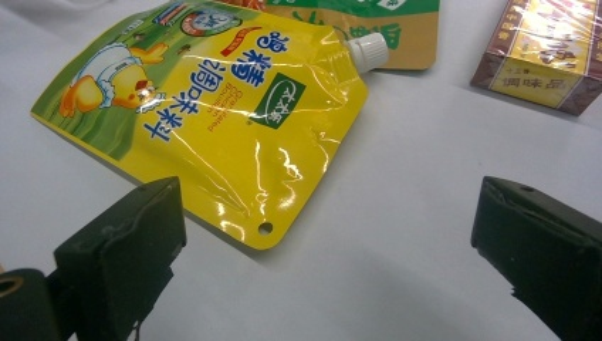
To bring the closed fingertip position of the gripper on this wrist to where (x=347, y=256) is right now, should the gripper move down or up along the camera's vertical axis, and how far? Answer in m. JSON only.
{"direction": "down", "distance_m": 0.032}

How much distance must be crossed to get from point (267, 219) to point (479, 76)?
0.151m

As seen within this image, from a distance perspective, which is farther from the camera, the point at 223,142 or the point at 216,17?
the point at 216,17

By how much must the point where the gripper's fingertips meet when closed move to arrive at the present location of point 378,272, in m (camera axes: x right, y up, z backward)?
(0.025, -0.037, -0.020)

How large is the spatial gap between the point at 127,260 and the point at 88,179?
14.1 centimetres

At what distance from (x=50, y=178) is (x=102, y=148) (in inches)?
1.43

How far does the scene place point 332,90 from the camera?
0.176 meters

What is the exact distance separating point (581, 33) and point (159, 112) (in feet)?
0.793

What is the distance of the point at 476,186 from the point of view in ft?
0.500

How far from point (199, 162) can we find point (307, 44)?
0.098 metres

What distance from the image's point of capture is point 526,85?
17.3 cm

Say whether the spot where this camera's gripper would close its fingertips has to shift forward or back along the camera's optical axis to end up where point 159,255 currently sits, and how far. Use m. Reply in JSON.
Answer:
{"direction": "back", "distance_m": 0.039}

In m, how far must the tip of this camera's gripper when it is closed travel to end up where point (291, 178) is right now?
0.040

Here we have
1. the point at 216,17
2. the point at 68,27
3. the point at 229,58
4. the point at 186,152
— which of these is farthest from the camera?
the point at 68,27

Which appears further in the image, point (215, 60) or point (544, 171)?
point (215, 60)

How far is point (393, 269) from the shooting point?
0.132m

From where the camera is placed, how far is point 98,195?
168mm

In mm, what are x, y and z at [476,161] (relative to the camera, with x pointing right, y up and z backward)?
(92, 5, -161)

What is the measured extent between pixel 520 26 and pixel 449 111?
6.7 centimetres

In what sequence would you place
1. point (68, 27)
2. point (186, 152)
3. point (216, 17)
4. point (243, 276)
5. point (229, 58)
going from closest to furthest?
1. point (243, 276)
2. point (186, 152)
3. point (229, 58)
4. point (216, 17)
5. point (68, 27)

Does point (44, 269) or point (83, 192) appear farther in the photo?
point (83, 192)

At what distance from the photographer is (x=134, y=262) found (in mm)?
65

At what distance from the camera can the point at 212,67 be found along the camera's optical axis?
18.4 cm

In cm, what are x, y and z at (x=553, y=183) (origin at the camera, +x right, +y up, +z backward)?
(12.4, -0.7, -15.1)

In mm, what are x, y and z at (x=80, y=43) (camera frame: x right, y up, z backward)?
(-183, 105, -255)

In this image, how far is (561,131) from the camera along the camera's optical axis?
167 millimetres

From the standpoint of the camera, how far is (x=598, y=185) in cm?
14.9
